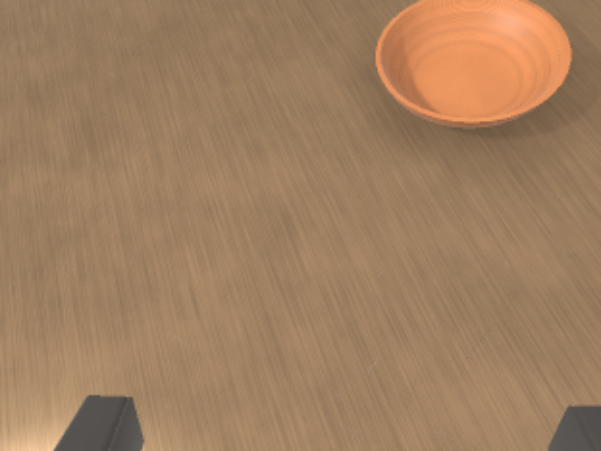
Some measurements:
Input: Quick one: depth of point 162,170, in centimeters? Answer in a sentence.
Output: The distance from the camera to point 162,170 is 34.3 centimeters.
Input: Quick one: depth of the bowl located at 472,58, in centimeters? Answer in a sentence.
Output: The distance from the camera to the bowl located at 472,58 is 35.1 centimeters.
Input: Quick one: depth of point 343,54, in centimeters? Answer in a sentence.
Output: The distance from the camera to point 343,54 is 37.7 centimeters.
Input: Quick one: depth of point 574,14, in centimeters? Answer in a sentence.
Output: The distance from the camera to point 574,14 is 36.5 centimeters.
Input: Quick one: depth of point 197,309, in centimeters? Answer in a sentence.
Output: The distance from the camera to point 197,309 is 28.4 centimeters.
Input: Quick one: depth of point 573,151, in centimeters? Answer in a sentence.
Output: The distance from the camera to point 573,151 is 30.4 centimeters.
